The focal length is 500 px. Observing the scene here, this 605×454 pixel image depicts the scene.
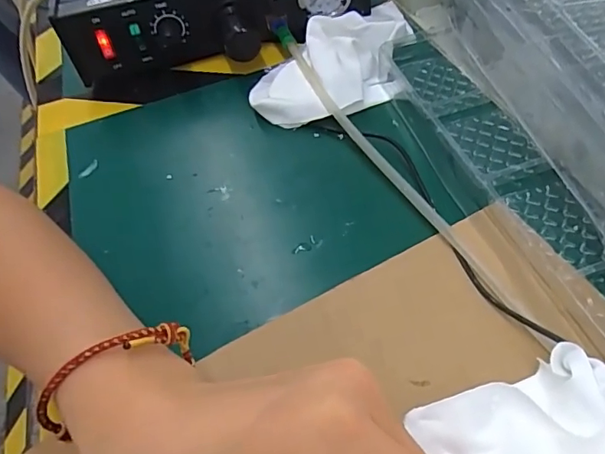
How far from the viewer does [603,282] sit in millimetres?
234

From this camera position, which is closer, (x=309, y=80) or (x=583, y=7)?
(x=583, y=7)

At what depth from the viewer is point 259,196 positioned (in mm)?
310

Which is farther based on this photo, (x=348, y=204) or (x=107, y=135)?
(x=107, y=135)

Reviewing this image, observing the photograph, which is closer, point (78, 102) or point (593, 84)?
point (593, 84)

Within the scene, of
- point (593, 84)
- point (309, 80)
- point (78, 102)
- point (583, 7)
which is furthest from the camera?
point (78, 102)

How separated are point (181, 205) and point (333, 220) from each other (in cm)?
9.6

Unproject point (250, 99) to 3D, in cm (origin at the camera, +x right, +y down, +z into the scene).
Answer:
(-3.6, -9.1, 35.6)

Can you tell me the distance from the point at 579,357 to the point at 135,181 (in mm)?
273

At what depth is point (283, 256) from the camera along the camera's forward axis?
0.921ft

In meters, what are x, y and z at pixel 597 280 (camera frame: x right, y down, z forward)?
(0.145, 0.026, 0.235)

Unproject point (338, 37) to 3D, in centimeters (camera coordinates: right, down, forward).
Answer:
(2.7, -13.8, 35.3)

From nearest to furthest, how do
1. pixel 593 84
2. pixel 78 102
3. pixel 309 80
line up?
1. pixel 593 84
2. pixel 309 80
3. pixel 78 102

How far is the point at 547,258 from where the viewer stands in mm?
248

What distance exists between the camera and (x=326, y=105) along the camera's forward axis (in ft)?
1.089

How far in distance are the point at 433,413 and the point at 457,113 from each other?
21.2cm

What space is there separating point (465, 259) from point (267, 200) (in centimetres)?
12.3

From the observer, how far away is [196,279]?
0.282 meters

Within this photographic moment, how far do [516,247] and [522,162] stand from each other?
0.066 m

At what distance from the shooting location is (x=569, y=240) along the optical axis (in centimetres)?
25.4

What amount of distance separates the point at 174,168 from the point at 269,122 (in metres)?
0.072

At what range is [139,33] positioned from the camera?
372 millimetres

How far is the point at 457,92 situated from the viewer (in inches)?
13.34
